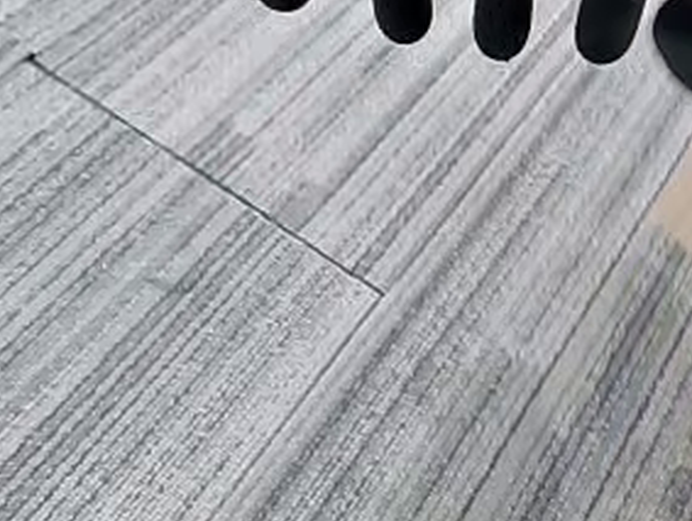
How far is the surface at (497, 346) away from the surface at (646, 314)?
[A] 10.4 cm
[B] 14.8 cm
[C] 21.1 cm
A
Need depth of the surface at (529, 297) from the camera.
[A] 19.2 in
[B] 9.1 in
A
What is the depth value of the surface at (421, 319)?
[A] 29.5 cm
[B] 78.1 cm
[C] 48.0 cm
C
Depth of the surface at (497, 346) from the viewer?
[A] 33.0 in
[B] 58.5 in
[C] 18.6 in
C
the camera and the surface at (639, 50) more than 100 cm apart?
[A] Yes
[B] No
B
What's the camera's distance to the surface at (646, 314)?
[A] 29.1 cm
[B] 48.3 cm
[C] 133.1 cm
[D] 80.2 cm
B
